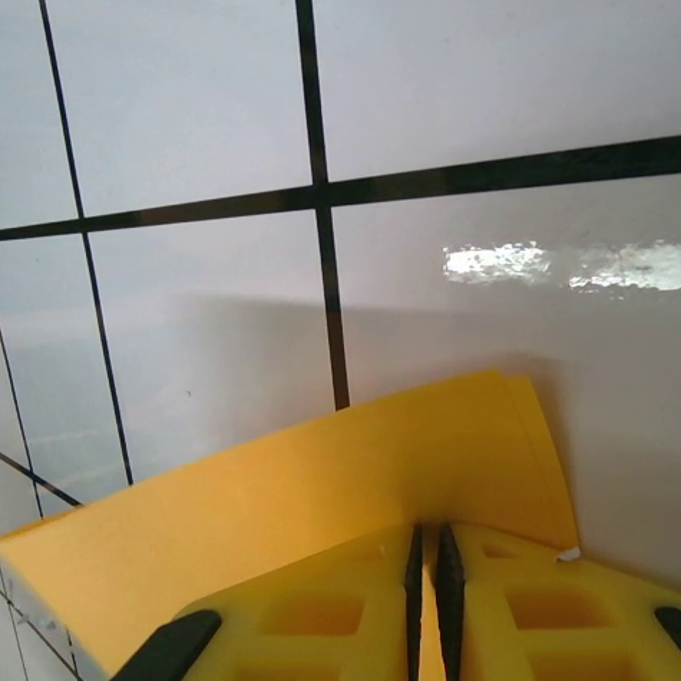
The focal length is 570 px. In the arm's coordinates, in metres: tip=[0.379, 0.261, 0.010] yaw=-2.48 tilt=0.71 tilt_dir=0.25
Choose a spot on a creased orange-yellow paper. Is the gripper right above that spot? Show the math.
Creased orange-yellow paper: at (450, 450)
Spot straight below the gripper: (436, 552)
Error right in the image ≈ 0.005 m
Error up in the image ≈ 0.020 m
Image right, in the arm's axes = (cos(yaw), sin(yaw)) = (cos(-2.48), sin(-2.48)) = (-0.789, -0.614)
Image up, in the arm's axes = (-sin(yaw), cos(yaw)) = (0.614, -0.789)
Move = error right × image right + error up × image up = 0.005 × (-0.789, -0.614) + 0.020 × (0.614, -0.789) = (0.008, -0.019) m
Goal = tip + move = (0.379, 0.261) + (0.008, -0.019) = (0.387, 0.242) m
Length of the move = √(0.008² + (-0.019)²) = 0.021 m
Lined up (within 0.02 m)? 0.021 ≥ 0.02, so no
